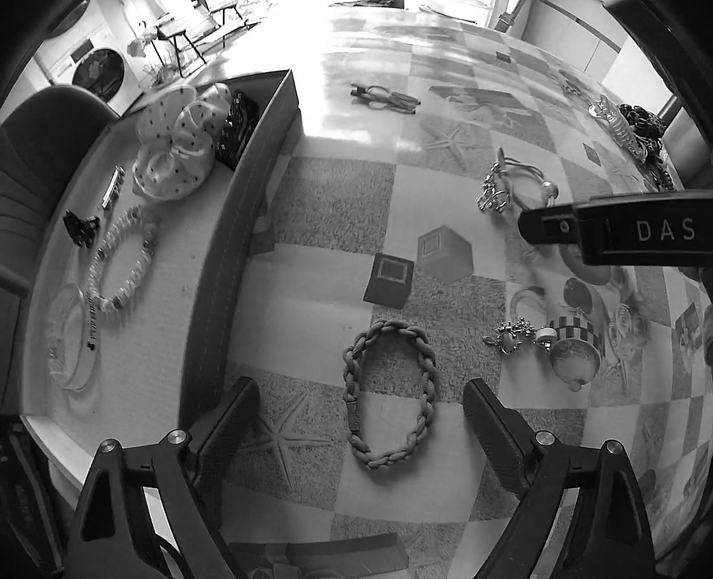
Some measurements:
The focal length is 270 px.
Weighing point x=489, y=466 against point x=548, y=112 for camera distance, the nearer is point x=489, y=466.
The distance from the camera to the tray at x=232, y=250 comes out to 117 mm.
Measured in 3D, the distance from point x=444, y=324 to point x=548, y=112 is 257 mm.
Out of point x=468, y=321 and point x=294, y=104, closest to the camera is point x=468, y=321.
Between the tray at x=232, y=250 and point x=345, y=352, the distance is 70 mm.
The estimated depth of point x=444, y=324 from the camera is 123 mm.
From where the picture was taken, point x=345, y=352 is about 118 mm away.
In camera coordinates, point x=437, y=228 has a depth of 136 mm.
